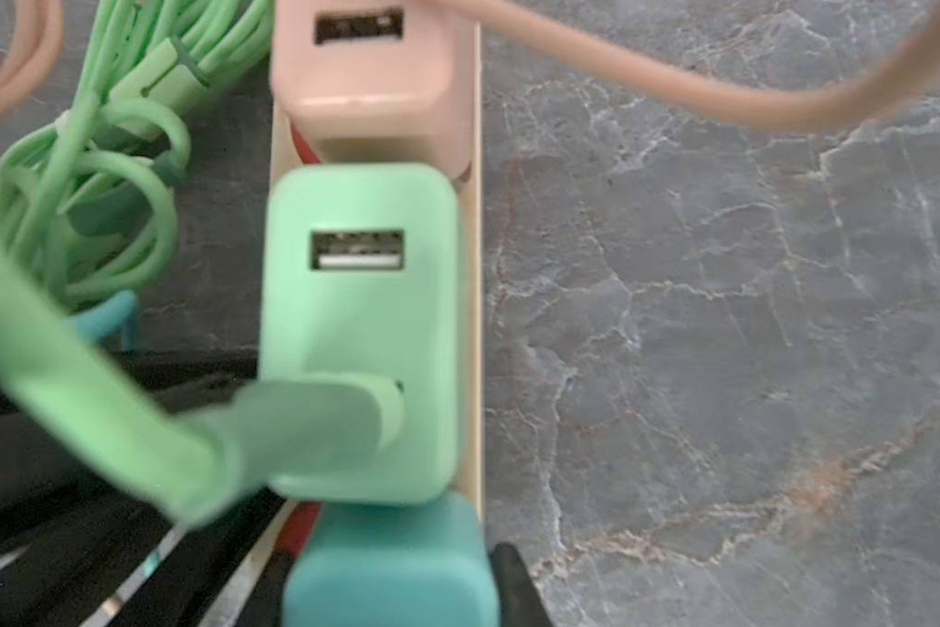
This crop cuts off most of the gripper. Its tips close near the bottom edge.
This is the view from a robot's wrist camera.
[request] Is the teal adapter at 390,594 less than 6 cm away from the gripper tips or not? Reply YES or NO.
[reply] YES
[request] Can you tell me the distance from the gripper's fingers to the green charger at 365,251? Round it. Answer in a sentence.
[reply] From the end effector fingertips to the green charger at 365,251 it is 5 cm.
